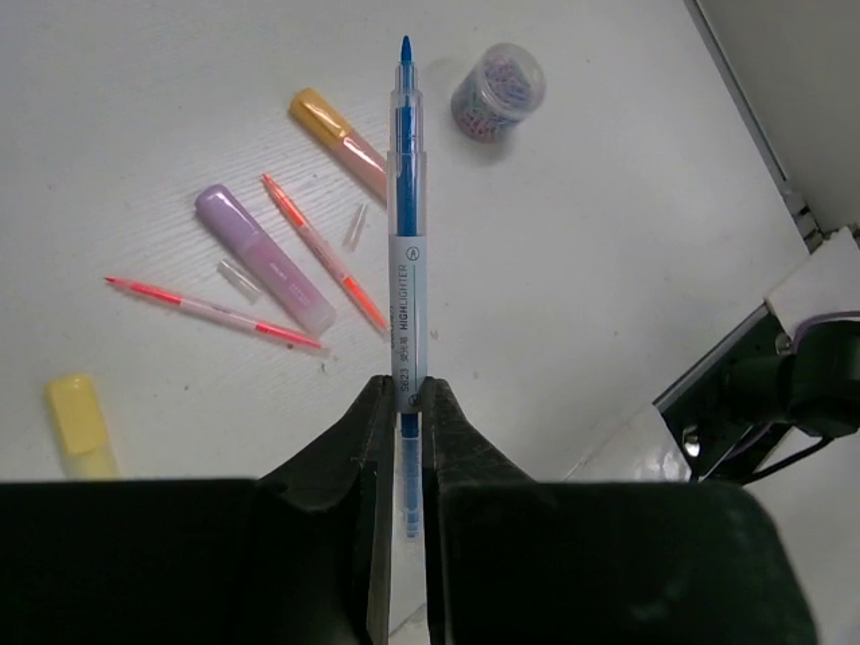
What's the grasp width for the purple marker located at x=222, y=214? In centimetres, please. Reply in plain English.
The width across the purple marker located at x=222, y=214 works out to 2.4 centimetres.
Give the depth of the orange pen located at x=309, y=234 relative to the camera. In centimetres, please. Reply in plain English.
Relative to the camera, the orange pen located at x=309, y=234 sits at a depth of 37.2 centimetres.
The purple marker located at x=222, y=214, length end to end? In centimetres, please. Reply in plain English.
The object referred to as the purple marker located at x=222, y=214 is roughly 11.9 centimetres long.
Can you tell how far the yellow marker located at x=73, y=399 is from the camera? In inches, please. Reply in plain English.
Looking through the camera, the yellow marker located at x=73, y=399 is about 11.6 inches away.
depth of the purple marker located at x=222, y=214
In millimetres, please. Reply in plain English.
In this image, the depth of the purple marker located at x=222, y=214 is roughly 342 millimetres.
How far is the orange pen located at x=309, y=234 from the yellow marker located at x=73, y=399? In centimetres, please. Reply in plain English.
The straight-line distance between the orange pen located at x=309, y=234 and the yellow marker located at x=73, y=399 is 17.6 centimetres.
